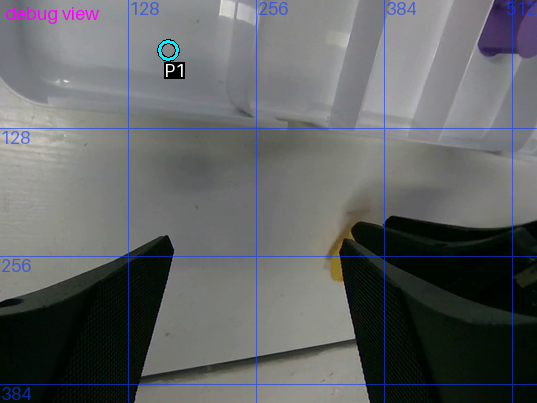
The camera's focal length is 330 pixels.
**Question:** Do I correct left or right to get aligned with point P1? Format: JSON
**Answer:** {"result": "left"}

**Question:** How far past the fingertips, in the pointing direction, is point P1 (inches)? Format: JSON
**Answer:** {"result_in": 3.9}

